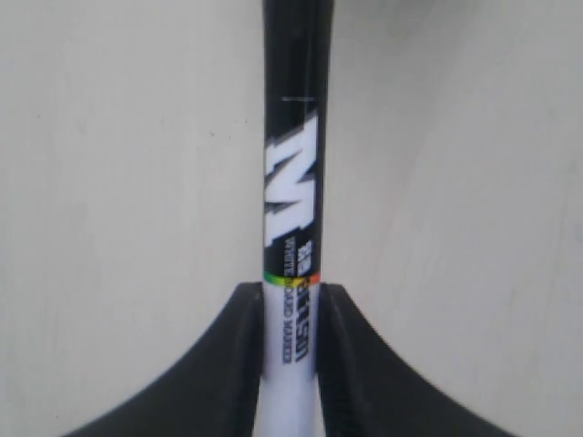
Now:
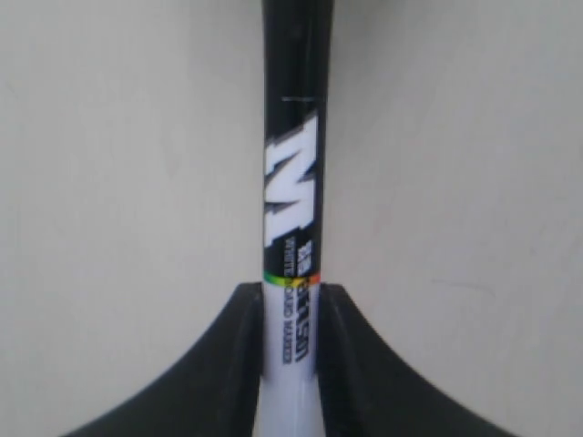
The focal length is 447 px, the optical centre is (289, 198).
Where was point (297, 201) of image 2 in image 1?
moved
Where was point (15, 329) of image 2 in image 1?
[14, 13]
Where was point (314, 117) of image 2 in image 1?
moved
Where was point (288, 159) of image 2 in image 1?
moved
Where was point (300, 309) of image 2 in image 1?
moved
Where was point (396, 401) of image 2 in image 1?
on the gripper
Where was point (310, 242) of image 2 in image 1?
moved
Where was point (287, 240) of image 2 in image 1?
moved
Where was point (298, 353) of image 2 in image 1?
moved
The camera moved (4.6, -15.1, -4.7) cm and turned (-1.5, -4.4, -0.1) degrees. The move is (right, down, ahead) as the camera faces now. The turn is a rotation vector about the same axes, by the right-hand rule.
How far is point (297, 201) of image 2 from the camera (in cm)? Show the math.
Same point in image 1: it moved, so can't triangulate
Estimated depth ~ 9.1 cm
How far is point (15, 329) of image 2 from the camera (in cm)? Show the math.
Same point in image 1: (14, 13)
Lens distortion: small
Without the rotation = (14, 13) rotated by (1.5, 4.4, 0.1) degrees = (57, 7)
Disparity in y = 7 - 329 = -322 px
Pixels from centre = 7 - 198 = -191 px
Depth = (focal length * move down - pixels from centre * move ahead) / disparity = (447 * (-15.1) - (-191) * (-4.7)) / (-322) = (-6749.7 - 897.7) / (-322) = -7647.4 / (-322) = 23.7 cm
